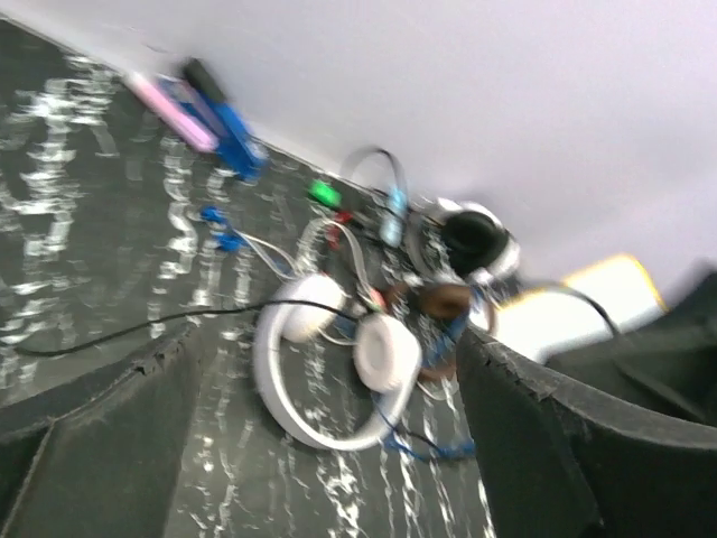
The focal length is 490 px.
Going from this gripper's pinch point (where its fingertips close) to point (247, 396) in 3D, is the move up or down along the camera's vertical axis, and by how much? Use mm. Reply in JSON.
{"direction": "down", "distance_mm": 110}

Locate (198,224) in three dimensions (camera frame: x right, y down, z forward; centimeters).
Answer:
(-17.8, -4.9, 53.2)

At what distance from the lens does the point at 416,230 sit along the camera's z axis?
2.595ft

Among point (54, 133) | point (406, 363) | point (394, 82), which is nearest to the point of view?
point (54, 133)

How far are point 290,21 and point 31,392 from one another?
17.92 inches

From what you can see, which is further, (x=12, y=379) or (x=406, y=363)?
(x=406, y=363)

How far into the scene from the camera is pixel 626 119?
2.412 feet

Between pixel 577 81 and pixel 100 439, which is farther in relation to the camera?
pixel 577 81

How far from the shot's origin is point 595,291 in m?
0.766

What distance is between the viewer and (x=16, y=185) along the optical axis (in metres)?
0.413

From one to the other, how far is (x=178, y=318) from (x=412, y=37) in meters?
0.421

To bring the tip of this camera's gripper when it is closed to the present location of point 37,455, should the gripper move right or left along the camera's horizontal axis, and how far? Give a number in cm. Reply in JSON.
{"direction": "left", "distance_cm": 3.4}

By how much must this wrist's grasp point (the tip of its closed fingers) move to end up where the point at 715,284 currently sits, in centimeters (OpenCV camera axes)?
(20.7, -1.1, 12.6)

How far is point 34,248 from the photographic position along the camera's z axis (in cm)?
40.3

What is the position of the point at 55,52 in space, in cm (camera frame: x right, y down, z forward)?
(-32.2, -23.0, 49.6)

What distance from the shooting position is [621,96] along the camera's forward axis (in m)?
0.696

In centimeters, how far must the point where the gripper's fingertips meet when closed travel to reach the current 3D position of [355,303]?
50.6

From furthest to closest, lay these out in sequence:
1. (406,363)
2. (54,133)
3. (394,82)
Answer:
(394,82), (406,363), (54,133)

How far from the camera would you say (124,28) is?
20.69 inches

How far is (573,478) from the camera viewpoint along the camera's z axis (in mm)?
76

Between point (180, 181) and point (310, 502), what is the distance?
0.374 meters

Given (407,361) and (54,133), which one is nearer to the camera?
(54,133)

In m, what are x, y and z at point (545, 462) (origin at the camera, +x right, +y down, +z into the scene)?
(0.033, 0.034, 0.086)

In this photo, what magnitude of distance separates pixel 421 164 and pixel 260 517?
555mm

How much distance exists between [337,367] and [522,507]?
1.639 ft

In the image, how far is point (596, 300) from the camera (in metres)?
0.761

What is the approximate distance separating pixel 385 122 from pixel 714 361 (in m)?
0.527
